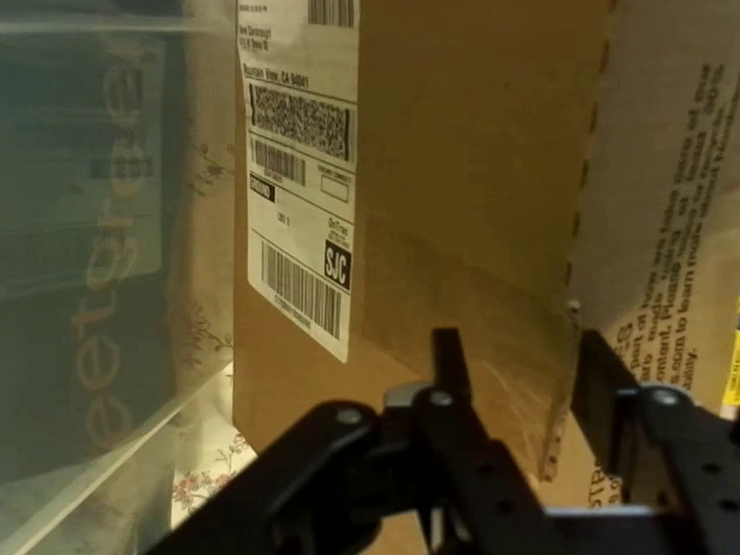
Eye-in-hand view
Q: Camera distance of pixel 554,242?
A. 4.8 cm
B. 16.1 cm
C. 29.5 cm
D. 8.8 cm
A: B. 16.1 cm
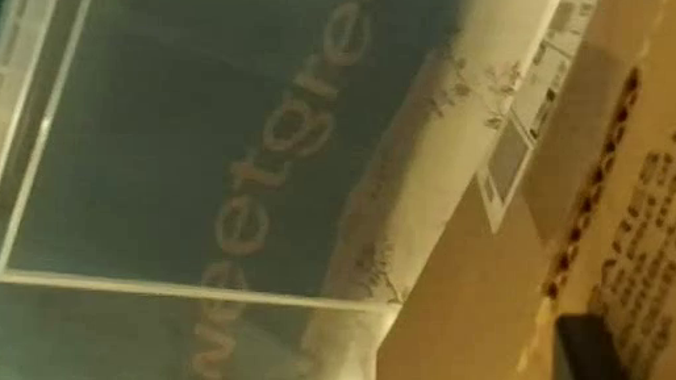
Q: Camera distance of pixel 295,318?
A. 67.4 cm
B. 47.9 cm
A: B. 47.9 cm
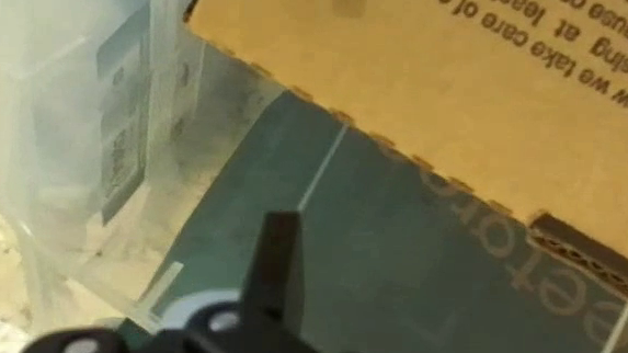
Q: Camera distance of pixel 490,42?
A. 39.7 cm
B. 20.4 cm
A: B. 20.4 cm
